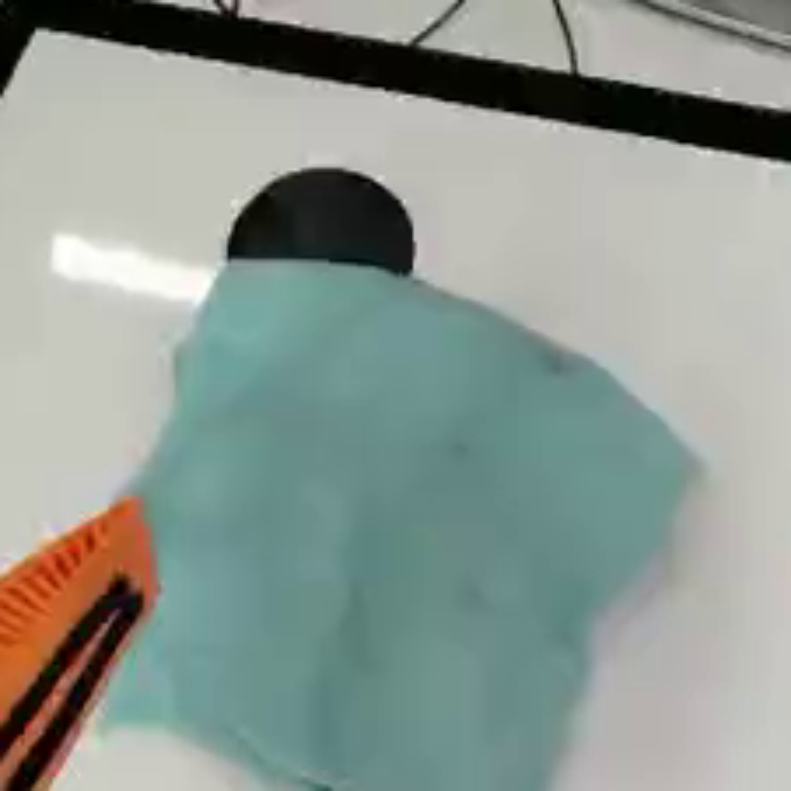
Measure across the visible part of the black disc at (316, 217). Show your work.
Actual size ~ 8.2 cm
Endpoints: (239, 211), (409, 225)
Apparent size = sqrt((409 - 239)**2 + (225 - 211)**2) = 171 px
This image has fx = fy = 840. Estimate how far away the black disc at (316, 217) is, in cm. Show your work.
Depth = focal length * actual size / apparent size = 840 * 8.2 / 171 = 40.3 cm
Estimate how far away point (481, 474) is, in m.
0.34
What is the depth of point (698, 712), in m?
0.32
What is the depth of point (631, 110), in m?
0.43
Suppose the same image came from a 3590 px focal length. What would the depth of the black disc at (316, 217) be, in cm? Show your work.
Depth = focal length * actual size / apparent size = 3590 * 8.2 / 171 = 172.2 cm
